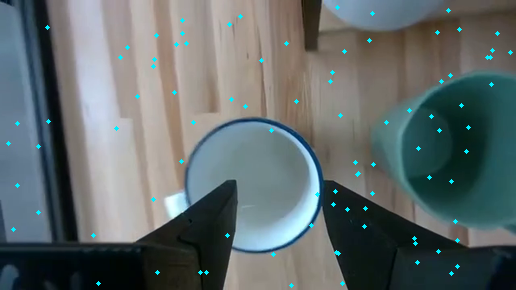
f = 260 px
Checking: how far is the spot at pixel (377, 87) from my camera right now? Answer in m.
0.238 meters
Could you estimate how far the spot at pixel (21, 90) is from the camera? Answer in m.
0.284 meters
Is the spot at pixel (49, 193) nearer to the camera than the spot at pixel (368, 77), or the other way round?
the spot at pixel (368, 77)
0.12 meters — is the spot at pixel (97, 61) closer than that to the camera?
no
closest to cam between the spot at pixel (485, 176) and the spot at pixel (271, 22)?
the spot at pixel (485, 176)
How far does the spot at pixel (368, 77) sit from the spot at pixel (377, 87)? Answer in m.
0.013 meters
